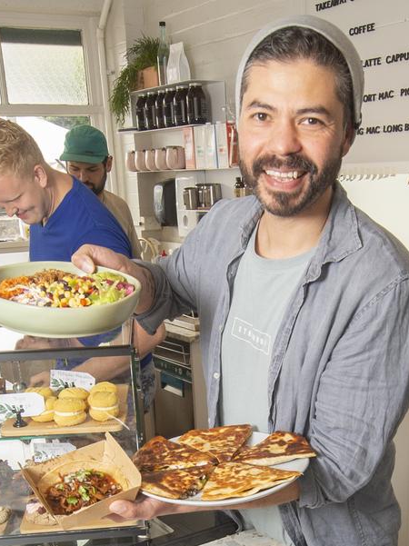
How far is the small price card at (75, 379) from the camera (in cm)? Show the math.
Endpoints: (49, 380), (95, 380)
Actual size ≈ 11.1 cm
Size in pixels = 95 − 49 = 46 px
Focal length ≈ 610 px
Distance from the camera = focal length × actual size / size in pixels = 610 × 11.1 / 46 = 147.2 cm
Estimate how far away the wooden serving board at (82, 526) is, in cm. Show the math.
Endpoints: (19, 526), (141, 524)
Actual size ≈ 29.9 cm
Size in pixels = √((141 − 19)² + (526 − 524)²) = 122 px
Distance from the camera = focal length × actual size / size in pixels = 610 × 29.9 / 122 = 149.5 cm
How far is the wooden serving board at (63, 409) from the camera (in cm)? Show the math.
Endpoints: (2, 424), (125, 417)
Actual size ≈ 30.2 cm
Size in pixels = √((125 − 2)² + (424 − 417)²) = 123 px
Distance from the camera = focal length × actual size / size in pixels = 610 × 30.2 / 123 = 149.8 cm
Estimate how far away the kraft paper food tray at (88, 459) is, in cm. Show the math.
Endpoints: (41, 506), (137, 467)
Actual size ≈ 21.8 cm
Size in pixels = √((137 − 41)² + (506 − 467)²) = 104 px
Distance from the camera = focal length × actual size / size in pixels = 610 × 21.8 / 104 = 127.9 cm
